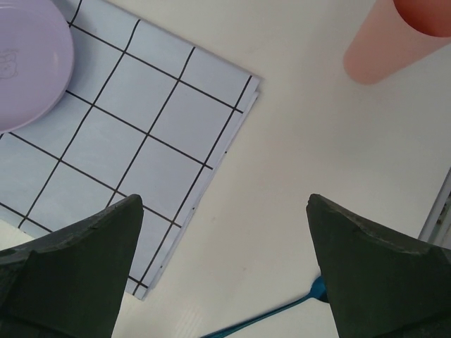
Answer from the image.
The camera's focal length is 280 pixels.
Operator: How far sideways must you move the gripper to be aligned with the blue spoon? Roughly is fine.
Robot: 112 mm to the right
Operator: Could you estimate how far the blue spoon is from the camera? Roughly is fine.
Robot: about 336 mm
